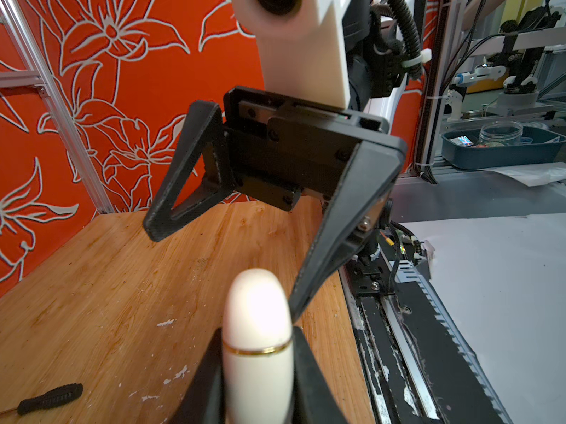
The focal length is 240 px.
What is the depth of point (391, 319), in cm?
34.1
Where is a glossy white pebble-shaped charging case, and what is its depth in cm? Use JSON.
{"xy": [256, 318], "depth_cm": 6.7}
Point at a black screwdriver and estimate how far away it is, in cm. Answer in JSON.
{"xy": [65, 393], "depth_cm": 31.1}
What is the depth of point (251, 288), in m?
0.075
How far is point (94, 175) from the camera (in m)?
0.790
